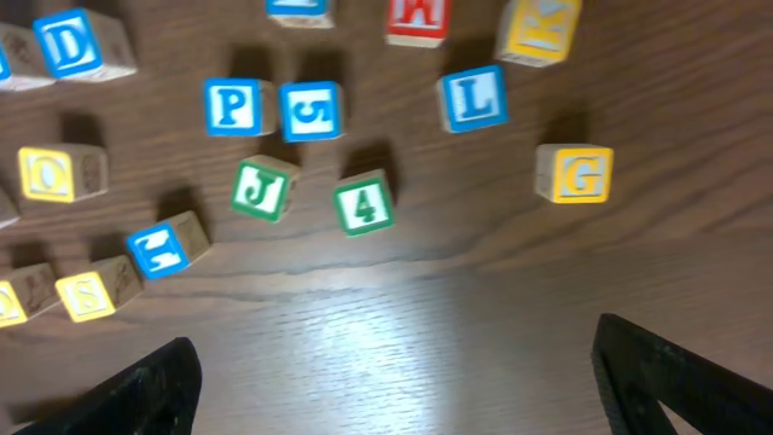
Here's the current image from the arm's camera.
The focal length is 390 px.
Q: Depth estimate for the wooden block seen at <63, 168>, please.
A. 22.6 cm
B. 45.9 cm
A: A
Q: I need to line up with the wooden block seen at <63, 168>. How far sideways?
A. 18.7 cm to the right
B. 18.7 cm to the left
A: B
Q: If the end effector travels 26 cm straight along where it's pointed, does it stop short of the wooden cube seen at <28, 291>?
A. No
B. Yes
A: A
Q: In the picture from the camera on the wrist, what's the up/down difference between the wooden block seen at <63, 168> and the gripper's direction line?
A: 0.2 cm up
Q: How far off is the green-edged cube seen at <360, 195> from the hand's fingertips?
A. 8.1 cm
B. 13.6 cm
C. 4.9 cm
A: B
Q: How much lateral travel brings the tool tip in line with the wooden cube seen at <28, 291>?
A. 23.6 cm to the left
B. 23.6 cm to the right
A: A
